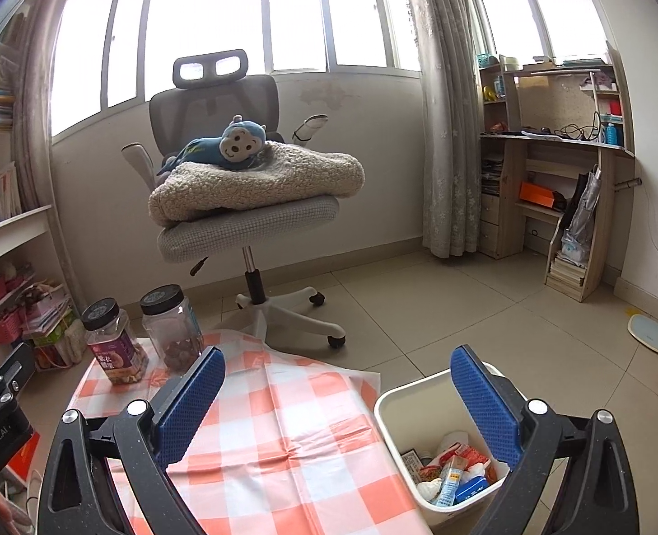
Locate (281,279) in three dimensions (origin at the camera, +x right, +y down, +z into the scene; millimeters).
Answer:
(-250, 60, 1458)

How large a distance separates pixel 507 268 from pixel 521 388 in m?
0.88

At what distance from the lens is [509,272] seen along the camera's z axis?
4.140 ft

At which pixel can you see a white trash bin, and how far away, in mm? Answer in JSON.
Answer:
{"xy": [402, 410], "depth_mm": 406}

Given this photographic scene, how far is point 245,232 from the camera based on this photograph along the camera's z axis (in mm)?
583

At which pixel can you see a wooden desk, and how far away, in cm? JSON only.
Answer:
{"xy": [560, 180], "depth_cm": 110.2}

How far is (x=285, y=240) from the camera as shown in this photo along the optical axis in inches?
55.56

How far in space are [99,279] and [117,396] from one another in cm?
107.4

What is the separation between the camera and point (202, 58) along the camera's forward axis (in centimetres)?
81.3

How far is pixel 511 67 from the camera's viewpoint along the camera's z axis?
42.76 inches

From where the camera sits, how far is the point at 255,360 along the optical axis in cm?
50.4

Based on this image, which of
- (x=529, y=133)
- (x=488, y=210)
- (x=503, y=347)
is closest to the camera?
(x=503, y=347)

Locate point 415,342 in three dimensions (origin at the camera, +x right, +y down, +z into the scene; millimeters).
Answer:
(297, 257, 903)

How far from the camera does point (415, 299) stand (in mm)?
1156

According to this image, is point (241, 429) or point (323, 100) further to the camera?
point (323, 100)

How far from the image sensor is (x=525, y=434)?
55 millimetres

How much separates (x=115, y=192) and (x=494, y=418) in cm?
152.0

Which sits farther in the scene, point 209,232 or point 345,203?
point 345,203

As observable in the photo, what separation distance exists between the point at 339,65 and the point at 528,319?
4.893 ft
